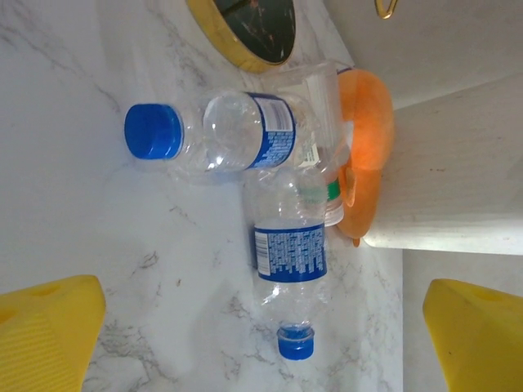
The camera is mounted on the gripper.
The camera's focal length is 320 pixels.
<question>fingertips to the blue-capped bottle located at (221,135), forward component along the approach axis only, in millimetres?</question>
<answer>About 115 mm</answer>
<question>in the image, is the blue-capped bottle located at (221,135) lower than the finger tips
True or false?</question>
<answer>False</answer>
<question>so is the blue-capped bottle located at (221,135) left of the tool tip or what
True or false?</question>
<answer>True</answer>
